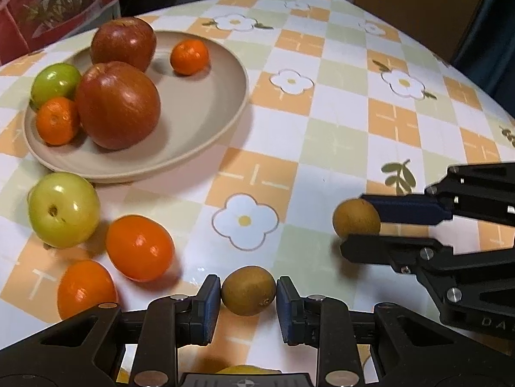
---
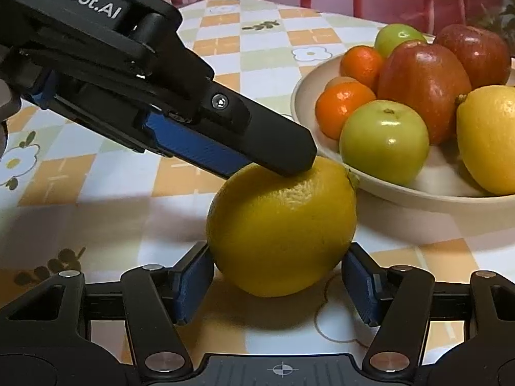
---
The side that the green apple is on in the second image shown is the right.
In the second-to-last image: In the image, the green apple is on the left.
